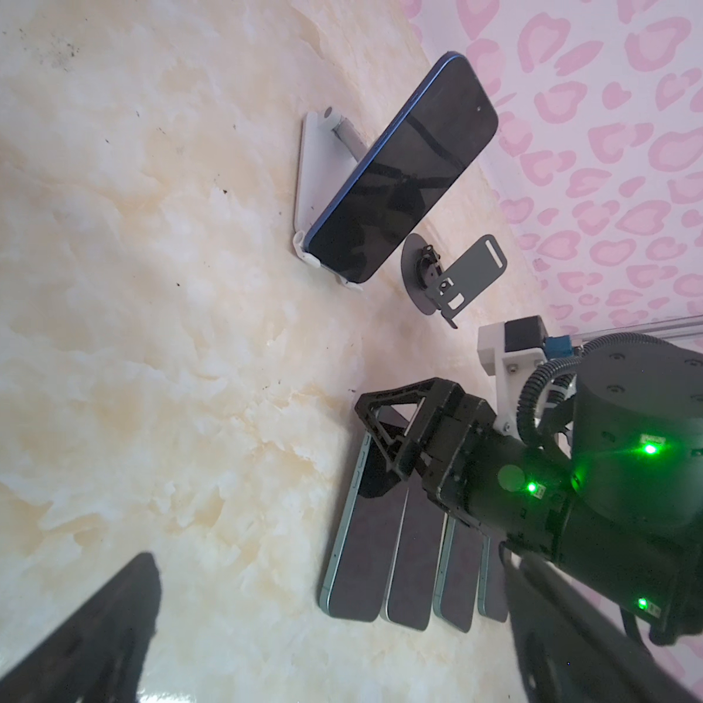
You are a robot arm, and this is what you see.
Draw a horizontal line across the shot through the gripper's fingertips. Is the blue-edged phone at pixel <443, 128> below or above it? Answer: The blue-edged phone at pixel <443, 128> appears above the gripper's fingertips in the shot.
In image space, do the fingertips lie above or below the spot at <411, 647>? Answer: In the image, the fingertips are above the spot at <411, 647>.
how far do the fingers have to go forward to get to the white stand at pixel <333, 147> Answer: The white stand at pixel <333, 147>: 31.6 cm.
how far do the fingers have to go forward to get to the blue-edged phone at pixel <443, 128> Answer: The blue-edged phone at pixel <443, 128>: 22.9 cm.
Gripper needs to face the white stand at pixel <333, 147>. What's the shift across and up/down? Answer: Go 0.6 cm to the right and 8.2 cm up.
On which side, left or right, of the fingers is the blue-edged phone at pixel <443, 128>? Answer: Easy: right.
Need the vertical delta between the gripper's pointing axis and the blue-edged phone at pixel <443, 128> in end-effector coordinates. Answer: Offset is 9.5 cm up.
